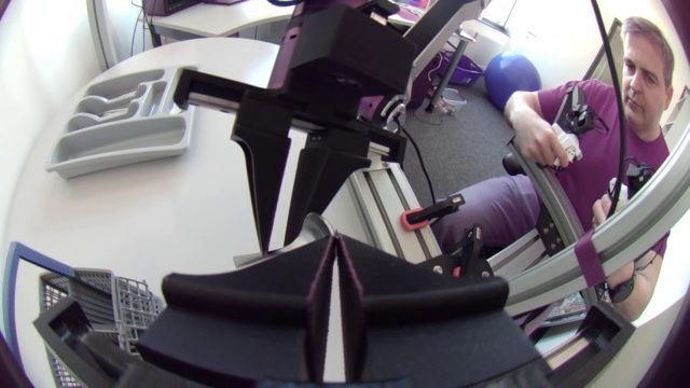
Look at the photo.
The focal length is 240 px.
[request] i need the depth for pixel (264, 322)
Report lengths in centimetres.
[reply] Depth: 4.1 cm.
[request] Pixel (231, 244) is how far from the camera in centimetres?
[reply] That's 30.2 cm.
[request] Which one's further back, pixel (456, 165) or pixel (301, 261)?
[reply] It's pixel (456, 165).
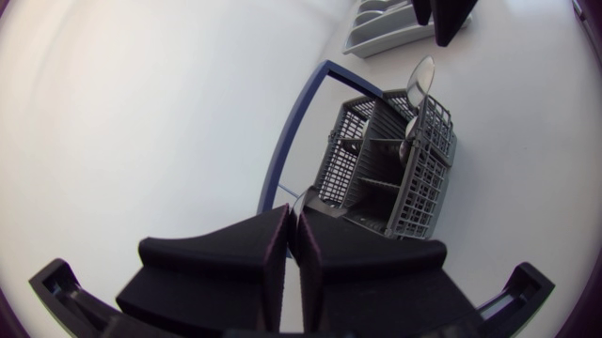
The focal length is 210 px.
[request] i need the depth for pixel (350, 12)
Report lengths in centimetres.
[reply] Depth: 70.9 cm.
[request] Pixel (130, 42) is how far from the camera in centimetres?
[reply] That's 50.9 cm.
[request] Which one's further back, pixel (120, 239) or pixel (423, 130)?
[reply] It's pixel (120, 239).
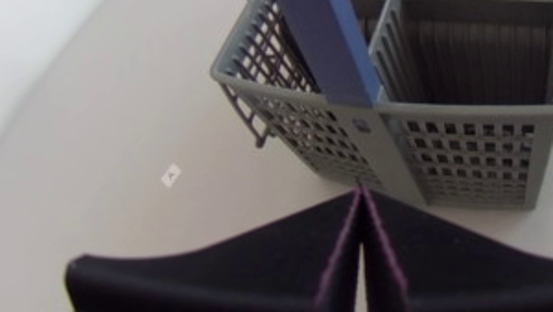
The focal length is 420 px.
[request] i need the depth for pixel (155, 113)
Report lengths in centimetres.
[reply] Depth: 38.8 cm.
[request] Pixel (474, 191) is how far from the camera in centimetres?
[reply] That's 18.7 cm.
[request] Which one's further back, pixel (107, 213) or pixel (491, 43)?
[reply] It's pixel (107, 213).
